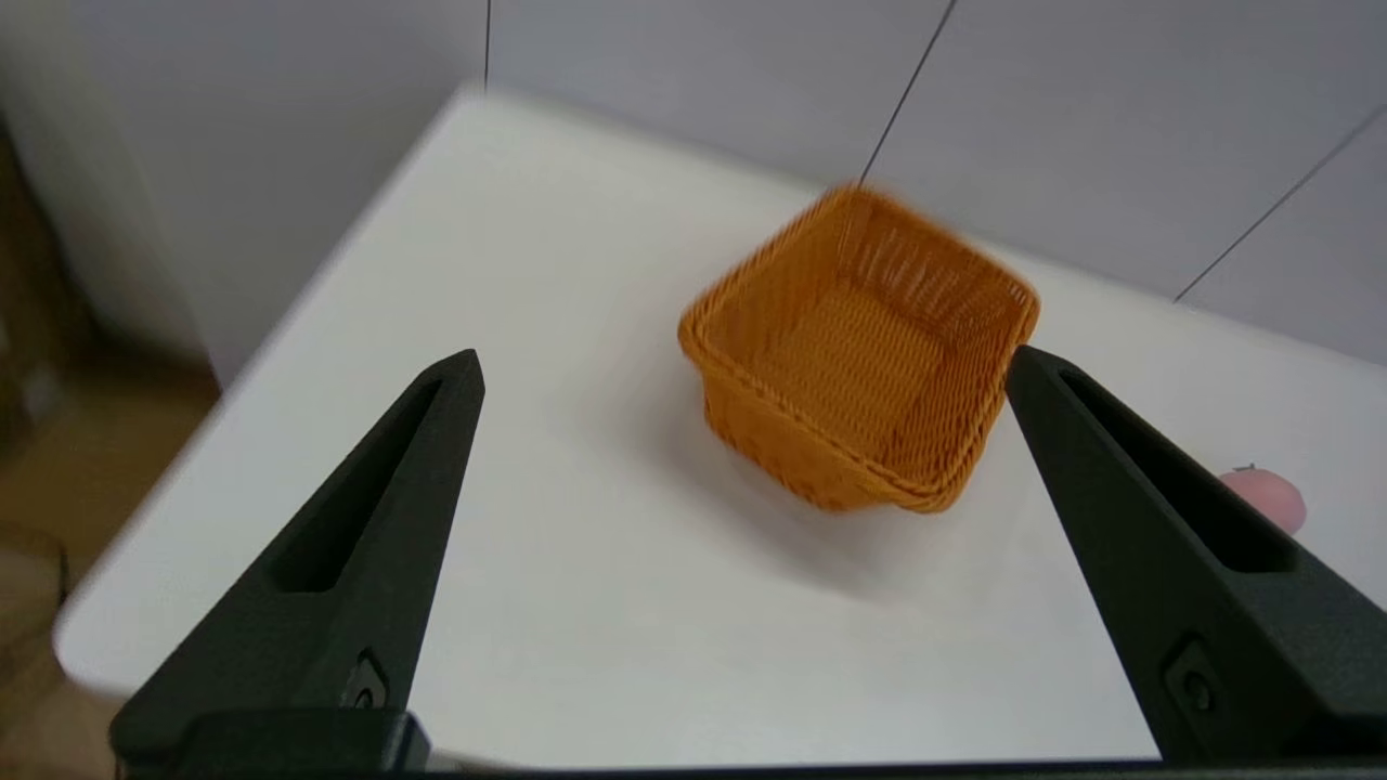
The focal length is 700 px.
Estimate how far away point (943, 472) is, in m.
0.43
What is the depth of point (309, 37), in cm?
67.0
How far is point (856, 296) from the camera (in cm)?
63.7
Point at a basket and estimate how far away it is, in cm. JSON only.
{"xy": [861, 346], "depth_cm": 59.8}
